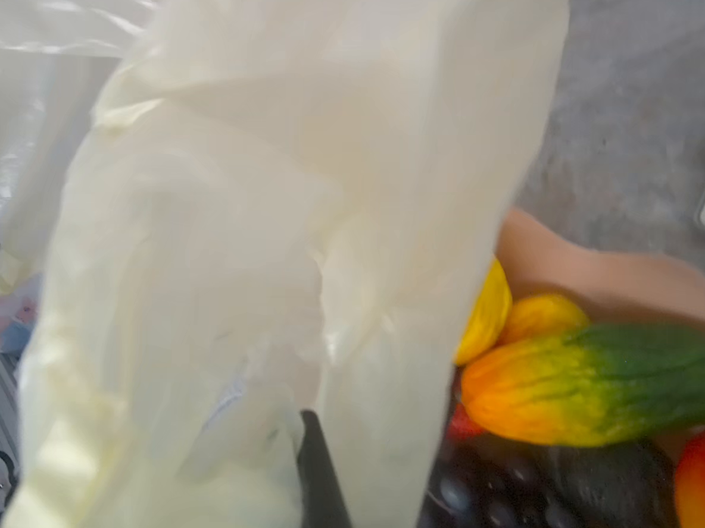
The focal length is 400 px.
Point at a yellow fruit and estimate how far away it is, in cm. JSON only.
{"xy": [492, 306], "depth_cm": 23.3}
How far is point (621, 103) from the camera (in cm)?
31.0
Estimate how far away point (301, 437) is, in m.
0.081
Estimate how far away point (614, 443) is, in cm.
20.2
